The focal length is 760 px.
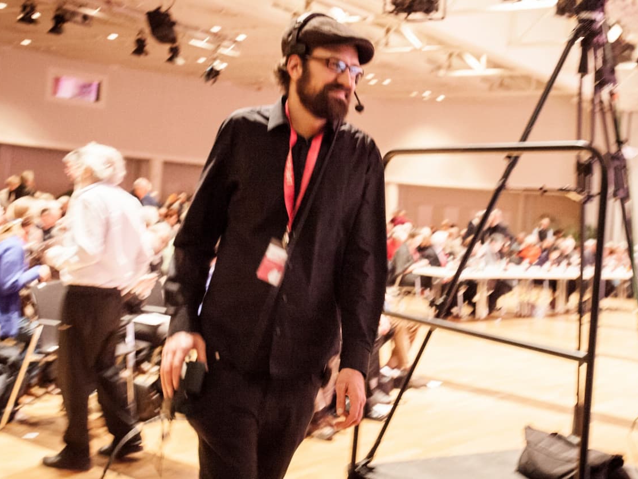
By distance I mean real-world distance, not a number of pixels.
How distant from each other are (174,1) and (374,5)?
258 centimetres

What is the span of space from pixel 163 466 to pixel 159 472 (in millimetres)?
96

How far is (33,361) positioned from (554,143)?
358 centimetres

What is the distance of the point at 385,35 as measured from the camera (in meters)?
10.7

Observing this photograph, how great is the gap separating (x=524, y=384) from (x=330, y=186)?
5034 mm

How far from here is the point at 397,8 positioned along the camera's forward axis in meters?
8.38

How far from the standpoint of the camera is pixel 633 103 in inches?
584

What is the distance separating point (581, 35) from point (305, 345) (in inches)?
65.4

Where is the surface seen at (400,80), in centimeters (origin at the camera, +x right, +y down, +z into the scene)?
(166, -324, 1546)

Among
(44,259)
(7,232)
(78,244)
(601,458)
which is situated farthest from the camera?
(44,259)

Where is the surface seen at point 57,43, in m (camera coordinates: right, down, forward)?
(-4.54, -3.43, 13.77)

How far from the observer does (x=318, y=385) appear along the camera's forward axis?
5.72ft

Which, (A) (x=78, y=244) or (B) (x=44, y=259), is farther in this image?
(B) (x=44, y=259)

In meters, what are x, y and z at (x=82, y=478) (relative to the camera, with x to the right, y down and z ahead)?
(-1.11, 1.12, 3.70)

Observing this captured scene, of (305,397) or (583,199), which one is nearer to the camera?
(305,397)

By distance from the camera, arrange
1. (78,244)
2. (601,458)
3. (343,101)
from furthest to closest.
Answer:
(78,244) → (601,458) → (343,101)

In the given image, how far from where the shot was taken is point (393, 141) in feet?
60.8

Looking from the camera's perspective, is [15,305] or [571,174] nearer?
[15,305]

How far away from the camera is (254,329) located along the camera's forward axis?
1.64m

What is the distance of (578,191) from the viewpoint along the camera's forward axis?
9.05ft

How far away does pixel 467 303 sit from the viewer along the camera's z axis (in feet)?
33.2

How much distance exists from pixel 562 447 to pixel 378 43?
9229 mm

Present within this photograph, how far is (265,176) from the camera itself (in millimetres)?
1685
